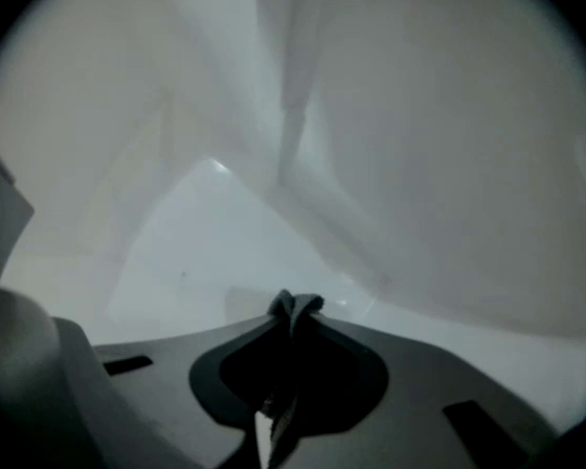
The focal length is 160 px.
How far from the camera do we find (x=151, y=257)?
0.107 m

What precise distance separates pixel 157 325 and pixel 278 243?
133mm

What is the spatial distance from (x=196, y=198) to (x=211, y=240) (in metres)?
0.037

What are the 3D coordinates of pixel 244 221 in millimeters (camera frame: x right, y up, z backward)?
(-38, 10, -120)

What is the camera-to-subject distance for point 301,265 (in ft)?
0.407

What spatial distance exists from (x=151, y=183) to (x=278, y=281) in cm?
14.0

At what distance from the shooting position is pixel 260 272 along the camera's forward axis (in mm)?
119

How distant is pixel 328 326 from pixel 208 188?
129mm

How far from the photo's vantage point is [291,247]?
0.406ft

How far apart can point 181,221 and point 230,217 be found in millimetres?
42

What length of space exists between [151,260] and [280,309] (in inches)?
4.58

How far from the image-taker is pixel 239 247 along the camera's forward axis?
0.118 metres

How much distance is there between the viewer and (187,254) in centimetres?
11.2

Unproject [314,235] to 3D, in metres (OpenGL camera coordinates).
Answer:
(0.017, 0.000, -0.126)

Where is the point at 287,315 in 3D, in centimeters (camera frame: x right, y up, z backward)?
(-0.4, -5.3, -9.7)

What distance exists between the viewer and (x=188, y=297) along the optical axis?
0.110 meters

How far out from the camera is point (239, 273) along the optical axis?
0.117 metres

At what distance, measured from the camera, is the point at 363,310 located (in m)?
0.127
